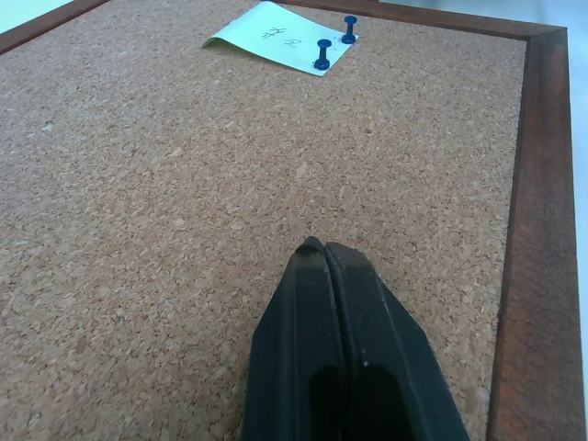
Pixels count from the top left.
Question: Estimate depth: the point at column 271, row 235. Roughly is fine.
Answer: 11 centimeters.

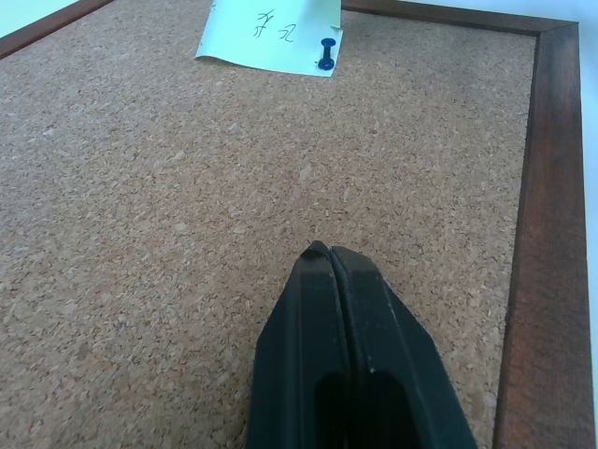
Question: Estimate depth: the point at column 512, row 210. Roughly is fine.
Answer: 11 centimeters.

